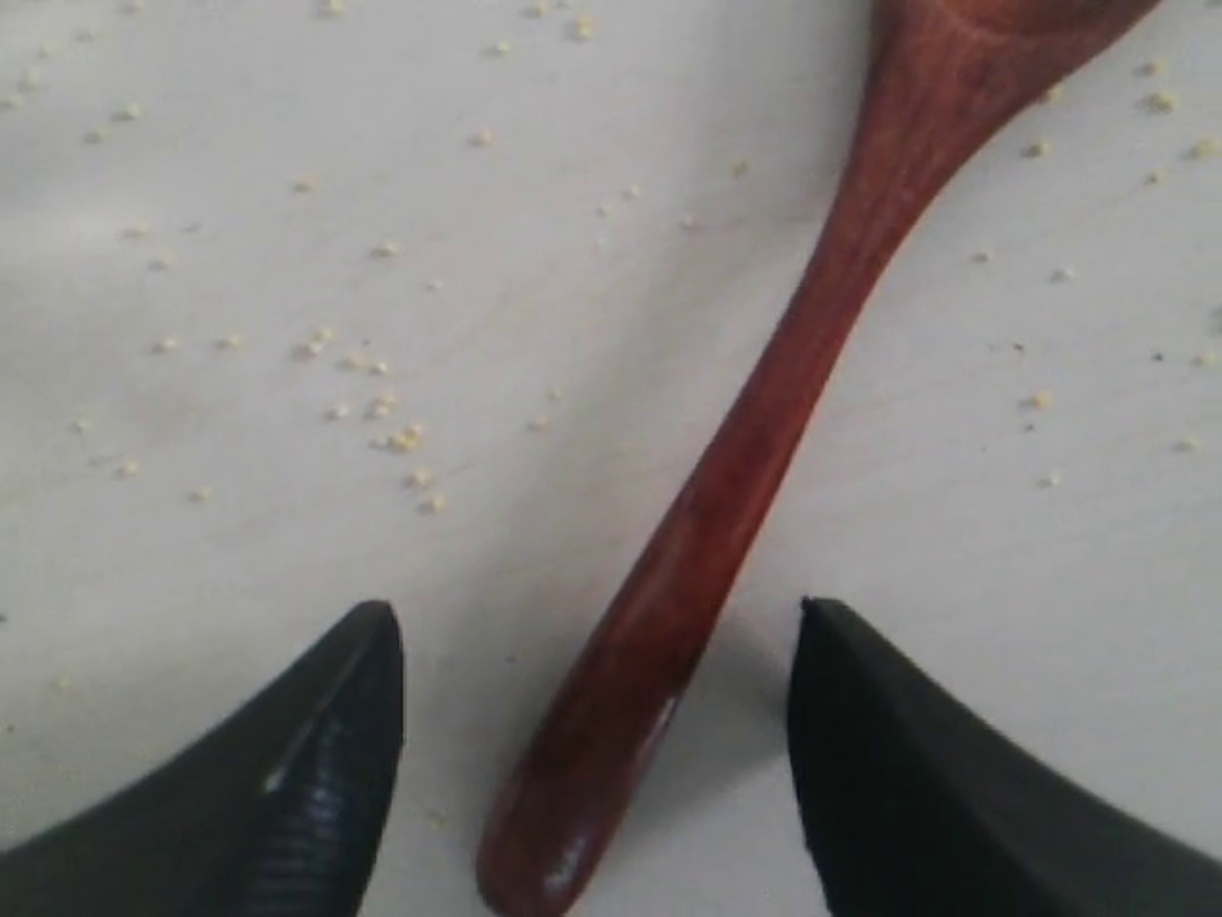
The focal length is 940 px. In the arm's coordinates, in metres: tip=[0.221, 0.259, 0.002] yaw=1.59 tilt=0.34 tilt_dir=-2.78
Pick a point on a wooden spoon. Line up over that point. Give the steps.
Wooden spoon: at (957, 67)
Where the gripper would land: (602, 667)
Gap right in the image: about 0.041 m
Gap up in the image: about 0.075 m
Image right, in the arm's axes = (cos(yaw), sin(yaw)) = (cos(1.59), sin(1.59)) = (-0.019, 1.000)
Image up, in the arm's axes = (-sin(yaw), cos(yaw)) = (-1.000, -0.019)
Move = gap right * image right + gap up * image up = 0.041 * (-0.019, 1.000) + 0.075 * (-1.000, -0.019) = (-0.076, 0.040) m
Goal = tip + move = (0.221, 0.259) + (-0.076, 0.040) = (0.145, 0.299) m
Length of the move = sqrt((-0.076)^2 + 0.040^2) = 0.086 m
Lined up before moving (within 0.02 m)? 0.086 >= 0.02, so no
